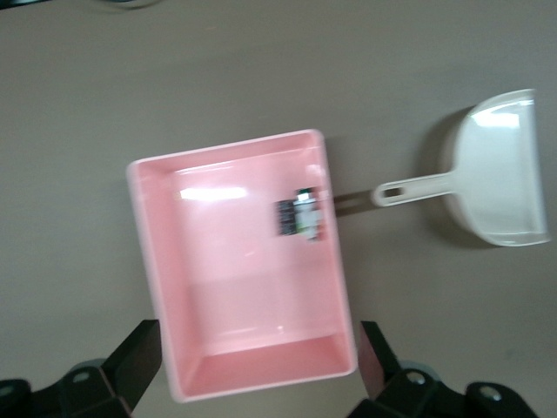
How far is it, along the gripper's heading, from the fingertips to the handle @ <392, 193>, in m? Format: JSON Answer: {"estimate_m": 0.312}
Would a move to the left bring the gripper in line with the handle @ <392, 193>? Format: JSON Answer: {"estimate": false}
